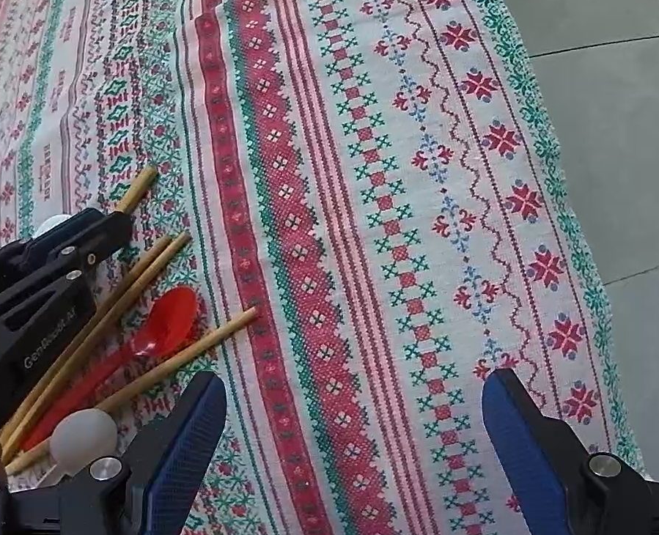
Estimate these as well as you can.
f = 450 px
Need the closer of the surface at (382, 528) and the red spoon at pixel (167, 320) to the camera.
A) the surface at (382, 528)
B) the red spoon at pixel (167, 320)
A)

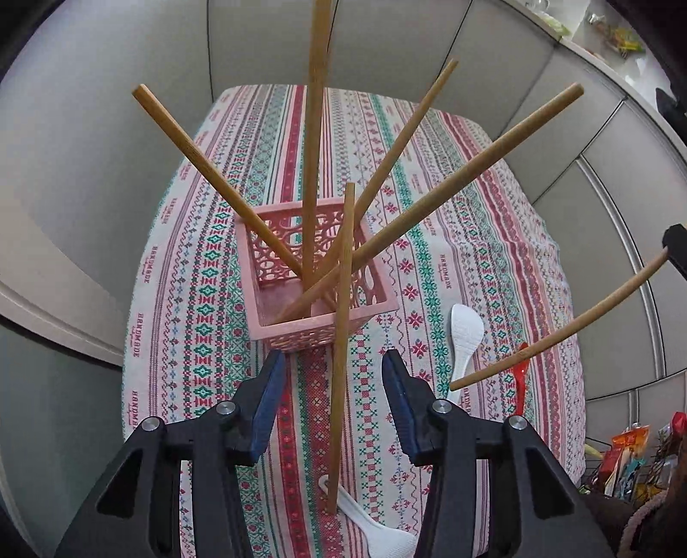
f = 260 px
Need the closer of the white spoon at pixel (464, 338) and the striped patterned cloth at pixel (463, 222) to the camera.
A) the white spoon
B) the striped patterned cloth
A)

